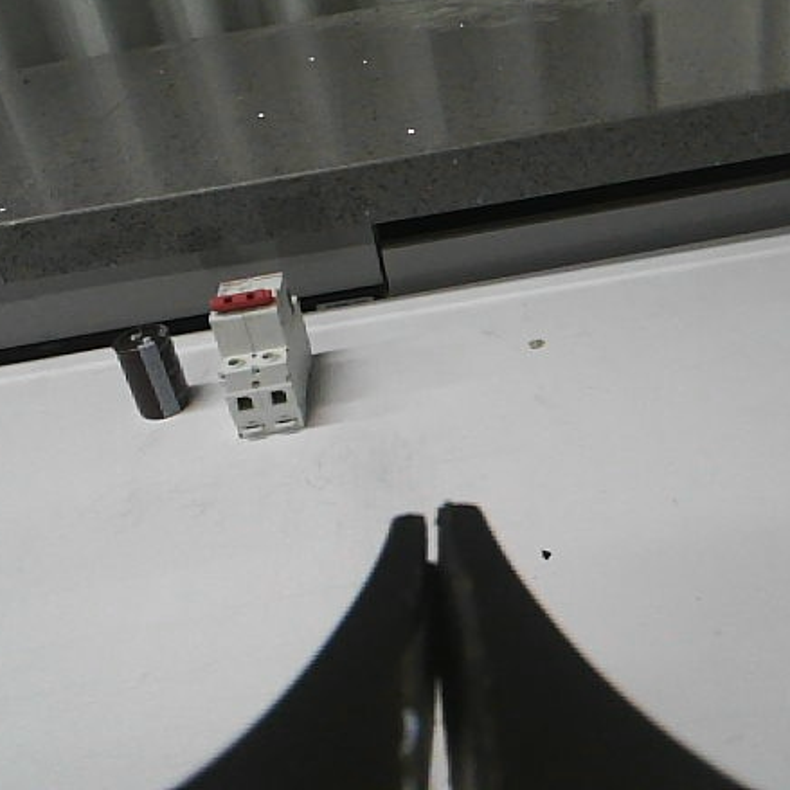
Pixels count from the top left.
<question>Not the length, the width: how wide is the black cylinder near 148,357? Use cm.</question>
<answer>About 2.8 cm across.</answer>
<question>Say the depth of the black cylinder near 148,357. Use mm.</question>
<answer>I'd say 482 mm.</answer>
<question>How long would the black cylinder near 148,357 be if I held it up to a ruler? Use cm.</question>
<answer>I'd guess 5.2 cm.</answer>
